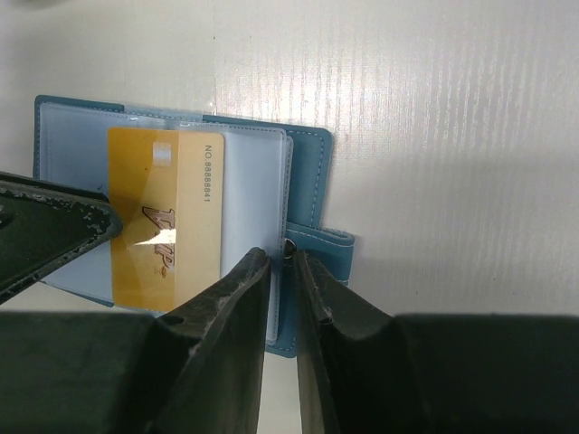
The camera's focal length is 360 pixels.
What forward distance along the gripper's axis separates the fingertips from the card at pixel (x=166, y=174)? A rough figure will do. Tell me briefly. Around 3 cm forward.
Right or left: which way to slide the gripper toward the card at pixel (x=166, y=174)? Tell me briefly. The card at pixel (x=166, y=174)? left.
